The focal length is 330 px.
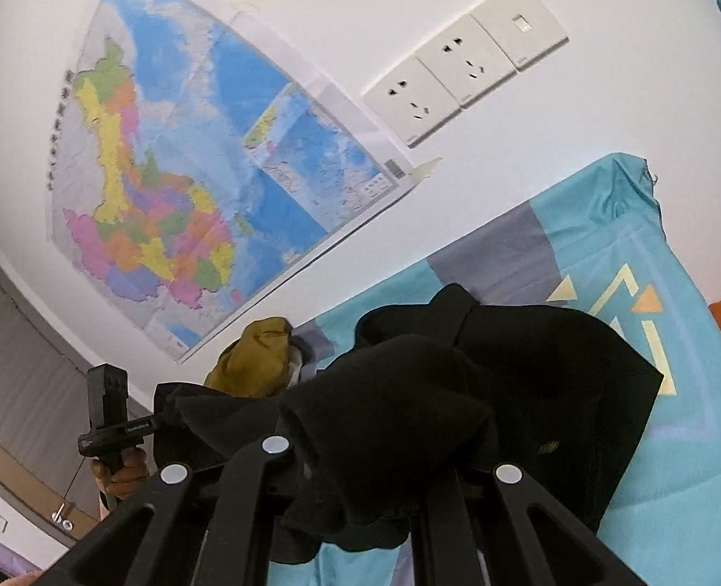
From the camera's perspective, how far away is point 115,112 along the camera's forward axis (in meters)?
0.403

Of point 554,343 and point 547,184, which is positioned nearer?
point 554,343

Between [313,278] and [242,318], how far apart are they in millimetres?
239

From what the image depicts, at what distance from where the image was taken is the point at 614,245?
280 mm

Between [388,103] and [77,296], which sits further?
[77,296]

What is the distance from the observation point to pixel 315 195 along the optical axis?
1.537ft

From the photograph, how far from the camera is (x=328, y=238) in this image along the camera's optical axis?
0.517m

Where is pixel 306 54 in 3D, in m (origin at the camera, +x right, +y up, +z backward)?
(-0.060, 0.298, -0.327)

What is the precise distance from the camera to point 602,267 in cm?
28.0

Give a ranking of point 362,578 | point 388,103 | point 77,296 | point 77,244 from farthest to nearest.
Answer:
point 77,296
point 77,244
point 388,103
point 362,578

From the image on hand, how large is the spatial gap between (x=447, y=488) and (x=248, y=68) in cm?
47.7

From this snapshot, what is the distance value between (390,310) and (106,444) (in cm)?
40.2

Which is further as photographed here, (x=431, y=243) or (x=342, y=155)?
(x=431, y=243)

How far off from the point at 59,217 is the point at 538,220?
3.712 ft

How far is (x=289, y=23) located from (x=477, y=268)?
422mm

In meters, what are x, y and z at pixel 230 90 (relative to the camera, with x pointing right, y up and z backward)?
(-0.175, 0.285, -0.371)

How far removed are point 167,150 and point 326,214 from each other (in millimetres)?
303

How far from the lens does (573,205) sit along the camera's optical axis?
0.361 m

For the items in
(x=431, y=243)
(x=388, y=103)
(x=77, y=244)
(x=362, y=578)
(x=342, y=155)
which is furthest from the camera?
(x=77, y=244)

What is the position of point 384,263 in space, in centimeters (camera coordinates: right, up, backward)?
(3.8, 4.7, -52.7)

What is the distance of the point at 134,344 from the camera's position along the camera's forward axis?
3.289 feet

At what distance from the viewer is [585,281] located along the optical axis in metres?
0.289

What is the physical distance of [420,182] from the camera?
42.3 cm
